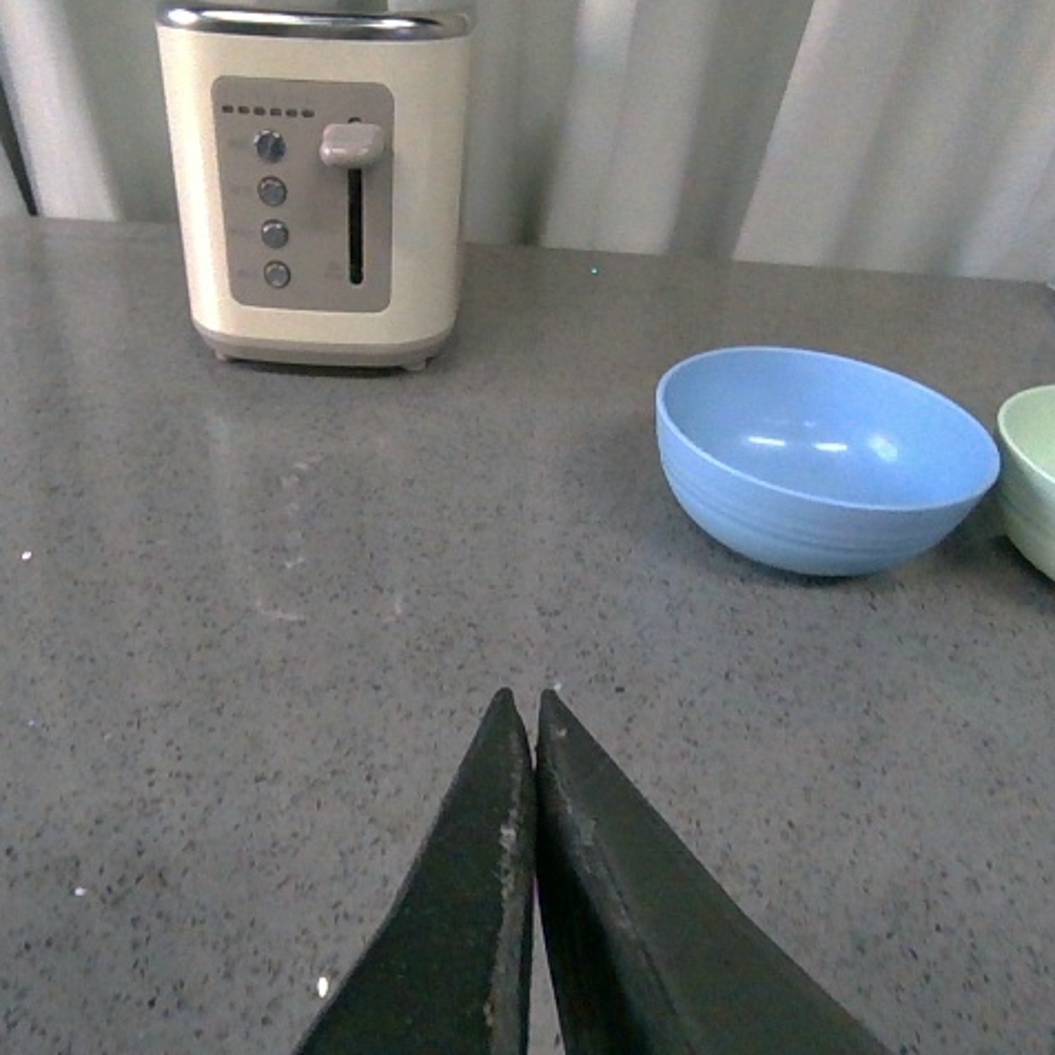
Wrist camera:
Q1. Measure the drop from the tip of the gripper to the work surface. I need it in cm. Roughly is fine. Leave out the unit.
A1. 14

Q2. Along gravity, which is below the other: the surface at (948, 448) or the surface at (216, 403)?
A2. surface at (216, 403)

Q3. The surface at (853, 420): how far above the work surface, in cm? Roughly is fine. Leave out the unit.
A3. 4

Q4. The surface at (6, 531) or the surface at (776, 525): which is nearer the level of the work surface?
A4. surface at (6, 531)

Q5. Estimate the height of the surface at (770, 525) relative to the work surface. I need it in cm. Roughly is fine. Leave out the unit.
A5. 4

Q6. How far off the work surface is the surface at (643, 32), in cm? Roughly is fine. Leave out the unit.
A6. 16

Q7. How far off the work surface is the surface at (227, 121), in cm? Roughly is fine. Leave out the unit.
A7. 14

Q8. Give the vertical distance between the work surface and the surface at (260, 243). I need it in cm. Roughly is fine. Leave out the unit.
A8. 8

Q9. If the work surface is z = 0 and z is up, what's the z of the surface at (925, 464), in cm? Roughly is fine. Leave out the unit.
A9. 3

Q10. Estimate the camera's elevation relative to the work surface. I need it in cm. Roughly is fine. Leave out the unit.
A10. 22

